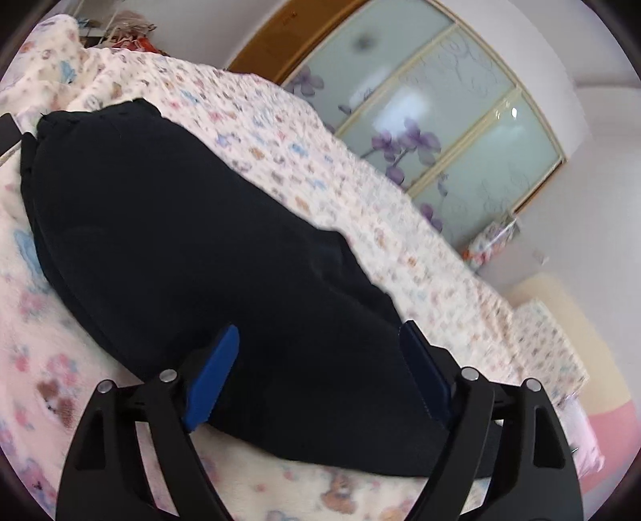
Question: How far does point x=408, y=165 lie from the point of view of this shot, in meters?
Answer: about 1.959 m

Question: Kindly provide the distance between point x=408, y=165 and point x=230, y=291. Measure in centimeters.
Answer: about 218.1 cm

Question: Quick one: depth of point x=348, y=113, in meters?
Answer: about 1.864 m

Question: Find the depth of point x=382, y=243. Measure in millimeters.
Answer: about 515 mm

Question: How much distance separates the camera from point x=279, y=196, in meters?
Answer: about 0.338 m

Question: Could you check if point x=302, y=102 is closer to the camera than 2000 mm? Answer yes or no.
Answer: yes

